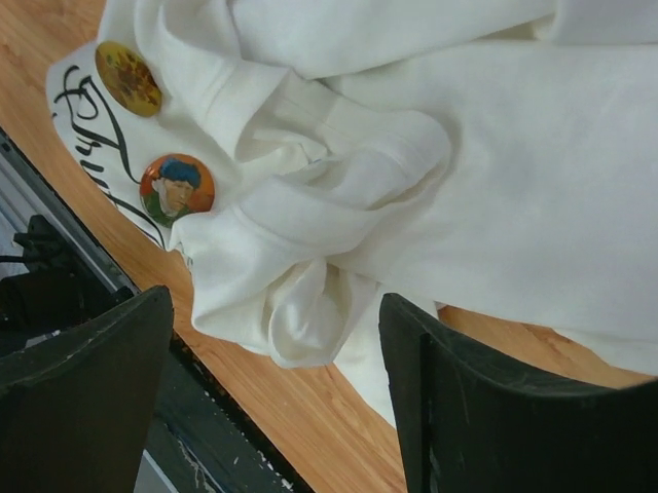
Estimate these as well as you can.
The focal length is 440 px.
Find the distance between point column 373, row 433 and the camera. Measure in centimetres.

I'd estimate 29.0 centimetres.

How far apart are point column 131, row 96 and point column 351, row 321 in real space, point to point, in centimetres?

Roughly 16.5 centimetres in a straight line.

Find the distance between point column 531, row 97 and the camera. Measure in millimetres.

Approximately 191 millimetres.

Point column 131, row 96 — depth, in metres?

Point column 131, row 96 sits about 0.227 metres away.

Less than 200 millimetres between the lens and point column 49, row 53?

No

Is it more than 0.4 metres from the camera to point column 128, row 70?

No

